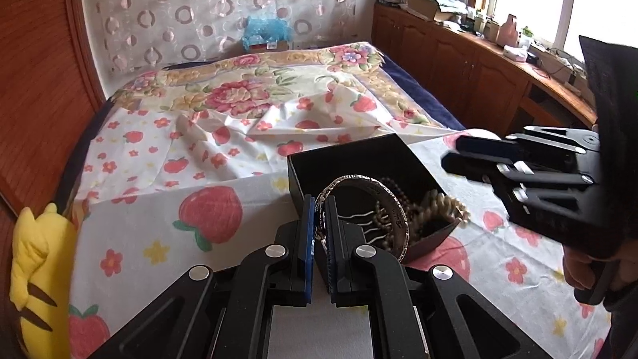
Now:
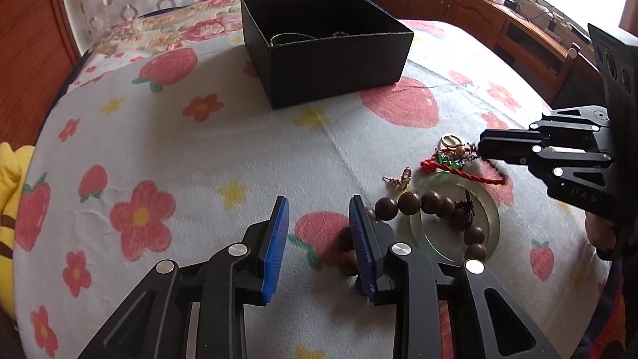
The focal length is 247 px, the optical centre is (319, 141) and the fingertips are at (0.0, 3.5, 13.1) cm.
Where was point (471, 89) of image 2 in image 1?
[501, 233]
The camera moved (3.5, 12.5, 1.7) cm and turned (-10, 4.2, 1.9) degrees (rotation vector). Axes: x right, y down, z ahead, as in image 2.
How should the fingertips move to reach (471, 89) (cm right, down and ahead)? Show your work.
Same point in image 1: (501, 233)
Lens distortion: too large to triangulate
Estimated depth ≈ 24.3 cm
Right of the camera ≈ 17.7 cm
Down from the camera ≈ -6.0 cm
From the fingertips = (right, down, depth) - fingertips = (17.7, -6.0, 24.3) - (0.0, 3.5, 13.1) = (17.7, -9.5, 11.2) cm
Would closing now pinch that exact spot? no
